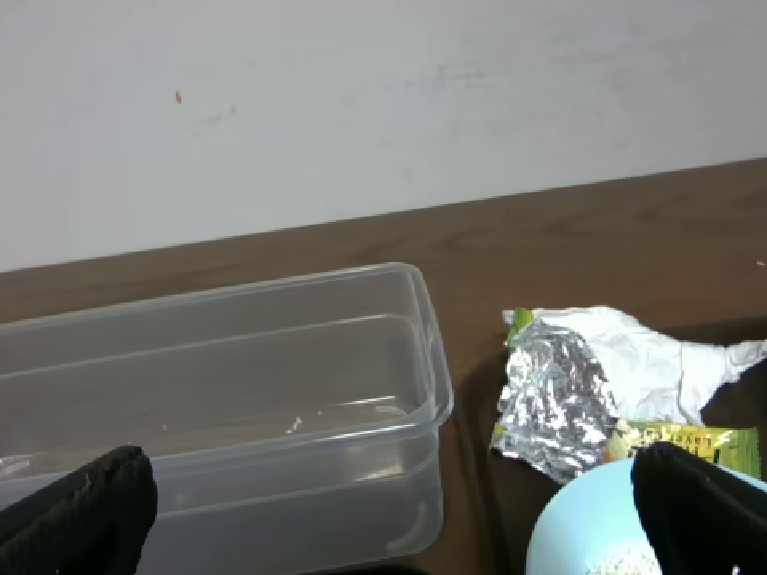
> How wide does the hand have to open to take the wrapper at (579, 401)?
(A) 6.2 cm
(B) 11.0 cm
A
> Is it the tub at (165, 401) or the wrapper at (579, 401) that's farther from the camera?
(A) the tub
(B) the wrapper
A
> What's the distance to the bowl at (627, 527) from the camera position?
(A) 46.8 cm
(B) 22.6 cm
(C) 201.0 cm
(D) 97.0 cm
B
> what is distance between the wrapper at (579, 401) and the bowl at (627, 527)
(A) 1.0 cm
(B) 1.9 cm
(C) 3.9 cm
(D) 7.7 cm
D
